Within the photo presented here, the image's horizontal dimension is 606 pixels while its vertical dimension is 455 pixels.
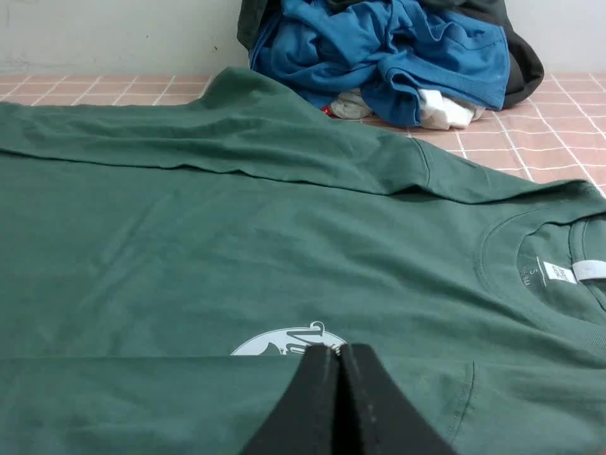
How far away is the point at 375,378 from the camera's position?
0.097 meters

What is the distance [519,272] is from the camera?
1.222 ft

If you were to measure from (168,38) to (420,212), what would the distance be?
0.467 m

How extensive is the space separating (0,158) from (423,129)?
39.8cm

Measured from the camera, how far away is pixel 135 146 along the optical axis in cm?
52.7

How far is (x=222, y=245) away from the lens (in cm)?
40.5

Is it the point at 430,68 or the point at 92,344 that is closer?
the point at 92,344

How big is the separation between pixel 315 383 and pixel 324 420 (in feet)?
0.036

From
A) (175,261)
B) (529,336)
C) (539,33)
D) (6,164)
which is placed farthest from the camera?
(539,33)

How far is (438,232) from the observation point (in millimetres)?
415

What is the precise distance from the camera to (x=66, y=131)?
55.2cm

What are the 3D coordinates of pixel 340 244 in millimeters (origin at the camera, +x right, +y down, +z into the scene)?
(27, 12, 406)

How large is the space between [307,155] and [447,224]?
0.144 meters

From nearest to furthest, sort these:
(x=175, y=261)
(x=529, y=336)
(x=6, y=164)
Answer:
(x=529, y=336) → (x=175, y=261) → (x=6, y=164)

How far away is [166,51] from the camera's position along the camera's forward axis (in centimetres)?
75.8

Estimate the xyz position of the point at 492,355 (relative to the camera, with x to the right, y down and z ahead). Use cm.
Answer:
(10.5, 7.1, 31.3)

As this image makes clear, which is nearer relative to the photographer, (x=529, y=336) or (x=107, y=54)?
(x=529, y=336)

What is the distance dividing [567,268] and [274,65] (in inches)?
13.23

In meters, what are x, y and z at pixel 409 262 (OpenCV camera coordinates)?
(0.072, 0.024, 0.381)

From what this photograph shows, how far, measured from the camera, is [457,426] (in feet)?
0.886

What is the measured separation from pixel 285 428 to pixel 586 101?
64.5 cm

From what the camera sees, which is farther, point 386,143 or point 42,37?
point 42,37

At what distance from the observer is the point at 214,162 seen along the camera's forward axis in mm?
502
